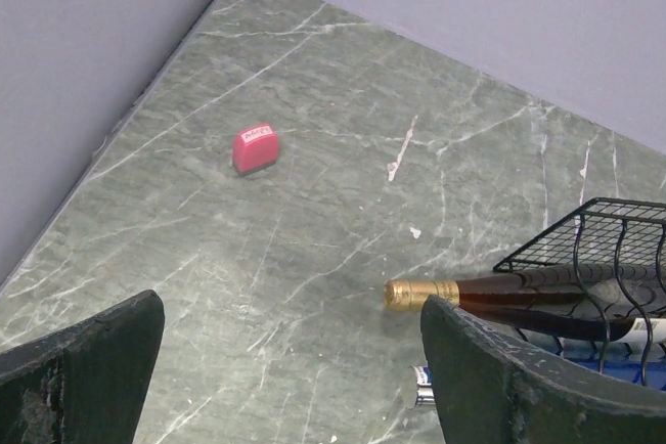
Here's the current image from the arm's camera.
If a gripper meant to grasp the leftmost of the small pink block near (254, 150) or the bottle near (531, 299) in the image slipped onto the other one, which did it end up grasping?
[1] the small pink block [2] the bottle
[2]
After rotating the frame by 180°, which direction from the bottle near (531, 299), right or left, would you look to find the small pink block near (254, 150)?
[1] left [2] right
[2]
